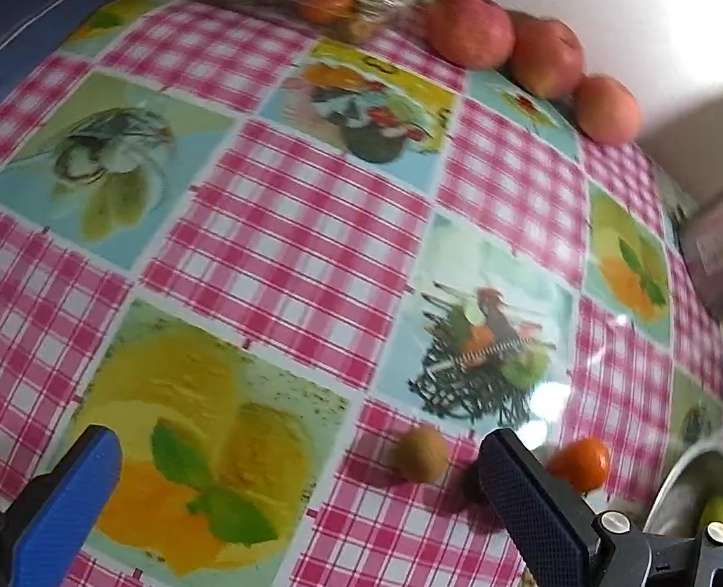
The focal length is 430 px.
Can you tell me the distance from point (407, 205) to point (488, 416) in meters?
0.130

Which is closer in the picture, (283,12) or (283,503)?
(283,503)

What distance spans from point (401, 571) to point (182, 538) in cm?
10.5

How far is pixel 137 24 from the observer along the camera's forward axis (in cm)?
24.9

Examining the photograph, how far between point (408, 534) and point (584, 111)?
382 millimetres

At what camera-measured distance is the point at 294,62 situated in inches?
10.78

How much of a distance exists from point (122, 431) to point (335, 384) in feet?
0.333

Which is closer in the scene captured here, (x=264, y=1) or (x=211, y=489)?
(x=211, y=489)

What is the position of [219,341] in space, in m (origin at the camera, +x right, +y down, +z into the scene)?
(-0.065, 0.022, 0.191)

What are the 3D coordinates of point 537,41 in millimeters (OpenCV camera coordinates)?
(167, -224, 319)

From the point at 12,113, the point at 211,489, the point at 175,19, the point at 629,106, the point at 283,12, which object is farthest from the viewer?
the point at 629,106

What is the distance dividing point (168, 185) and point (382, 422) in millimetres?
167

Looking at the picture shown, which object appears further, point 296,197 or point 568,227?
point 568,227

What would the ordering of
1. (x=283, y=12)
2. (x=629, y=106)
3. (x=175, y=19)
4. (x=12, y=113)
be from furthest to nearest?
1. (x=629, y=106)
2. (x=283, y=12)
3. (x=175, y=19)
4. (x=12, y=113)

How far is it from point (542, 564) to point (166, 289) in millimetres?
188

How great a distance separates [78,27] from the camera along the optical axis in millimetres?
236

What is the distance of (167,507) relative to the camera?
0.512ft

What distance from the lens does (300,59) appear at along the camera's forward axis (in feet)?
0.910

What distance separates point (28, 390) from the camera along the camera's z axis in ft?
0.495

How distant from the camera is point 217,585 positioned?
0.149m

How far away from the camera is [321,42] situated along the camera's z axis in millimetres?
296

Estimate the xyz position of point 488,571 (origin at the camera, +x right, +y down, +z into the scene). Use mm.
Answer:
(74, 146, 190)

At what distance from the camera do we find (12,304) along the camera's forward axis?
0.161m
